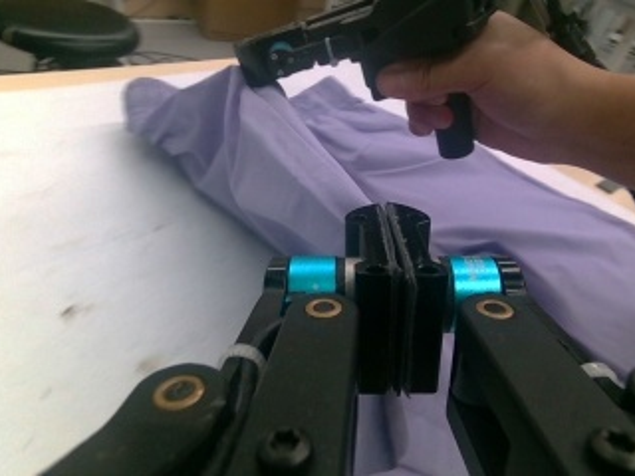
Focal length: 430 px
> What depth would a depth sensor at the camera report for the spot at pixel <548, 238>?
34.9 cm.
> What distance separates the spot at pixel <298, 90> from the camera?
49.7 cm.
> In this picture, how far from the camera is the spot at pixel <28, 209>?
26.8 cm.
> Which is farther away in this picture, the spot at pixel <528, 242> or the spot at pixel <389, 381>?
The spot at pixel <528, 242>.
